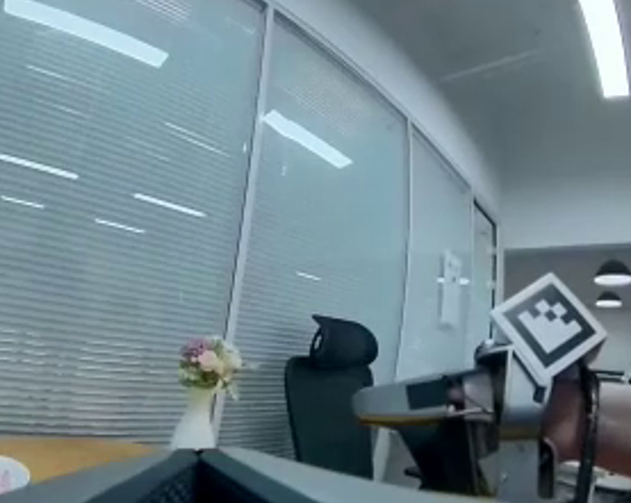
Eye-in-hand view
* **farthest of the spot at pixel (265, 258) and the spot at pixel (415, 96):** spot at pixel (415, 96)
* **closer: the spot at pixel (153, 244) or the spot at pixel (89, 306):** spot at pixel (89, 306)
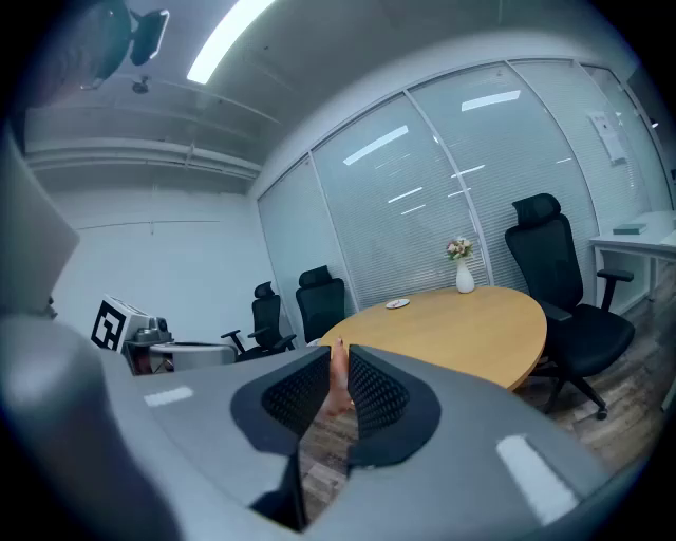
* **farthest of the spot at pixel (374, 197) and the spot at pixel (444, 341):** spot at pixel (374, 197)
